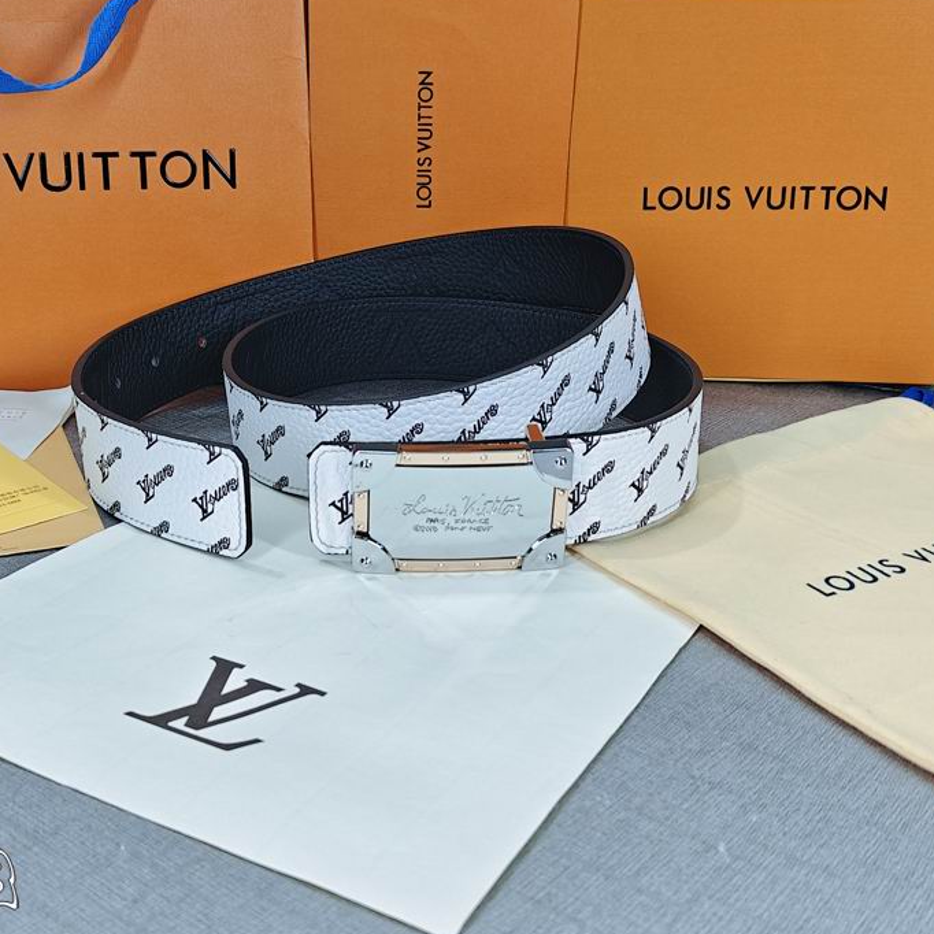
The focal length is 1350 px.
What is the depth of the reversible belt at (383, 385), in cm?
53.9
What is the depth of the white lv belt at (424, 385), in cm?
53.9
